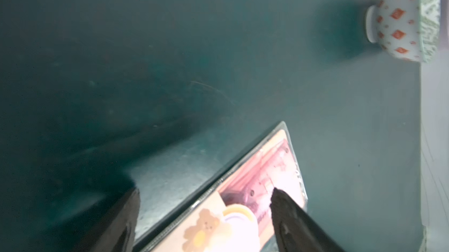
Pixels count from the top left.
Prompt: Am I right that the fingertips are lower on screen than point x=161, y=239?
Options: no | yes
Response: no

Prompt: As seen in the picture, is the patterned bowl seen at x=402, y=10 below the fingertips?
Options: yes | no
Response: no

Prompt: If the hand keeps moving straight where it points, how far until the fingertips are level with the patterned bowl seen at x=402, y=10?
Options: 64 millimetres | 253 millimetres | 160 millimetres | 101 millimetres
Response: 160 millimetres

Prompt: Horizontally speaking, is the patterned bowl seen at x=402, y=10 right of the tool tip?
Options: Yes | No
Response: Yes

